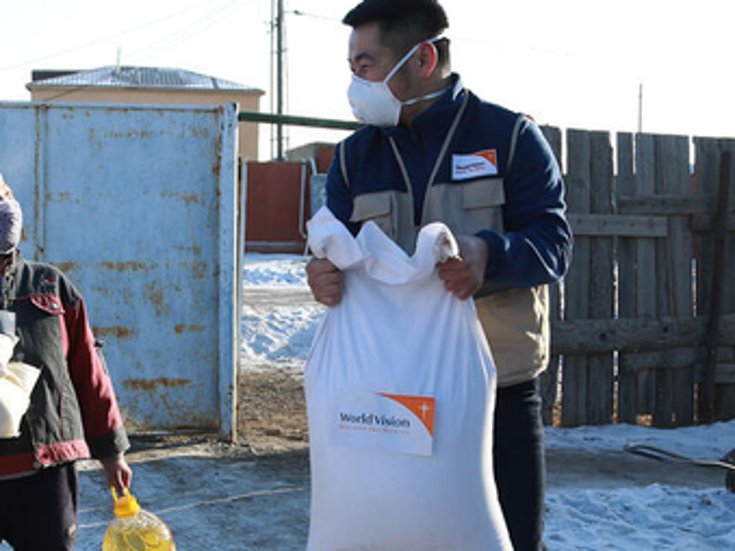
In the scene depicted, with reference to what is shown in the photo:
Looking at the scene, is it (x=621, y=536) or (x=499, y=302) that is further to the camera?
(x=621, y=536)

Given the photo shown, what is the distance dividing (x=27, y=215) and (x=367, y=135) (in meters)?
4.78

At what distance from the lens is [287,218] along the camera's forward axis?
26.0 metres

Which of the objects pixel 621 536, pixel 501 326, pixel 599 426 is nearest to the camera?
pixel 501 326

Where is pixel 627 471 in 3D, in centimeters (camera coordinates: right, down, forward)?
(163, 125, 751)

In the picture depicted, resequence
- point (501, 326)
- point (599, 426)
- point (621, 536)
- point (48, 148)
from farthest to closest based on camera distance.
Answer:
point (599, 426) > point (48, 148) > point (621, 536) > point (501, 326)

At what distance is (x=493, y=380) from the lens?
111 inches

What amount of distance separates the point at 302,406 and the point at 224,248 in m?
2.10

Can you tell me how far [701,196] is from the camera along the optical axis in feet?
30.9

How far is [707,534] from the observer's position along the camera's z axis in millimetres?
6053

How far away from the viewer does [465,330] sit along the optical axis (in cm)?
282

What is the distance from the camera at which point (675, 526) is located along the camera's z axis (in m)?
6.16

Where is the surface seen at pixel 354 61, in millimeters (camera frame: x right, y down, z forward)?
(-39, -567, 3083)

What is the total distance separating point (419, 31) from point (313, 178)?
71.7 feet

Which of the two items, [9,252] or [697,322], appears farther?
[697,322]

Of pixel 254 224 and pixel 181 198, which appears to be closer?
pixel 181 198

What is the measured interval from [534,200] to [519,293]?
243 millimetres

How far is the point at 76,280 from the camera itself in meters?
7.59

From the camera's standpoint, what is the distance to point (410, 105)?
10.2 feet

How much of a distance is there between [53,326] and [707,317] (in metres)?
7.22

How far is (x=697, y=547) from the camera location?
5781mm

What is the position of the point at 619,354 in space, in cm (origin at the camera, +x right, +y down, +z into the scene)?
(193, 62, 918)

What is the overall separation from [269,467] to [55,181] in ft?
7.91
